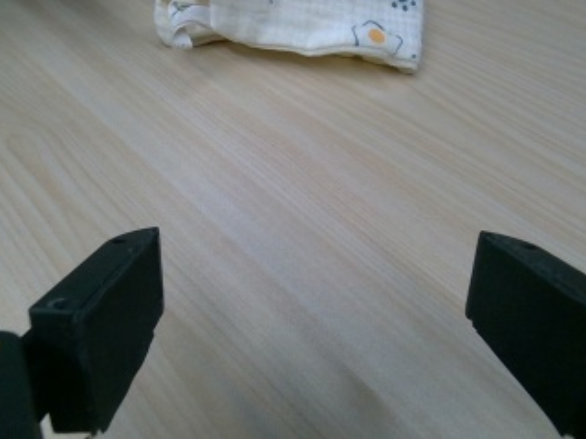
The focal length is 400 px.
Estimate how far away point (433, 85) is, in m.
0.231
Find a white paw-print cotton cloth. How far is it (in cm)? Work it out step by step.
Location: (368, 30)
Endpoints: (162, 36), (420, 36)
Size in pixels = 420 − 162 = 258 px
Actual size ≈ 14.9 cm
Distance = focal length × actual size / size in pixels = 400 × 14.9 / 258 = 23.1 cm
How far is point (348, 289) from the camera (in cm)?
14.9
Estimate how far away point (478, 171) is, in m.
0.192
